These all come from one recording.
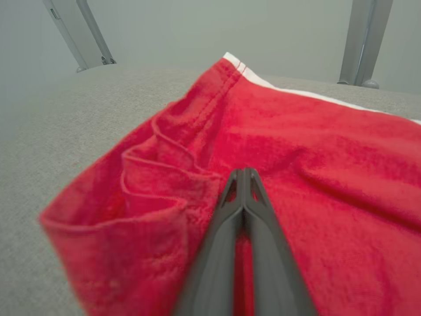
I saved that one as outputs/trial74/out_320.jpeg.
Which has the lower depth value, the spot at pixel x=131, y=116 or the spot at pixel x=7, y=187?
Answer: The spot at pixel x=7, y=187.
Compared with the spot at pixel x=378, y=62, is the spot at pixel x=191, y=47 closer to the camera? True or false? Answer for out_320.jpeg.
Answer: False.
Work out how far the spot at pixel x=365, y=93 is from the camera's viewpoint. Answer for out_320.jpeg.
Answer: 248 mm.
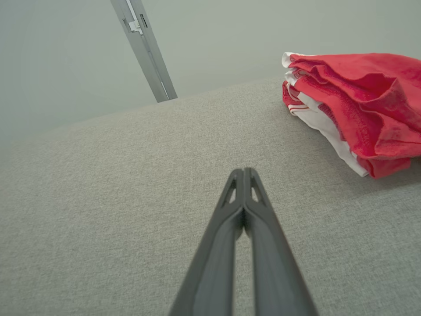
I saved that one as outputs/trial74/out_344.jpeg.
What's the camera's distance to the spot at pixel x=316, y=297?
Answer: 132 mm.
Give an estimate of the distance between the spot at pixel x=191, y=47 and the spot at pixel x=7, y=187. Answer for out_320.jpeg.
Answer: 614 mm.
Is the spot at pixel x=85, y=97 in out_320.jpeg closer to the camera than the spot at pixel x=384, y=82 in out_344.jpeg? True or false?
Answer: False.
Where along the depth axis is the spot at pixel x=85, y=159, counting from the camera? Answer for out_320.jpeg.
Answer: 240 mm.
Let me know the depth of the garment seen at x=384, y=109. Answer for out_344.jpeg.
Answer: 135 mm.
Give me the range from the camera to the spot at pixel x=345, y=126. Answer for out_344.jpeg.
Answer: 154 mm.
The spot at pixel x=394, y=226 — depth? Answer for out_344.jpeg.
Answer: 146 mm.
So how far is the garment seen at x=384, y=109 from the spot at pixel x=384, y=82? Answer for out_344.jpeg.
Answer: 19 mm.
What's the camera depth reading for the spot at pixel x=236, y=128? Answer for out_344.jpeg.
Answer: 292 mm.
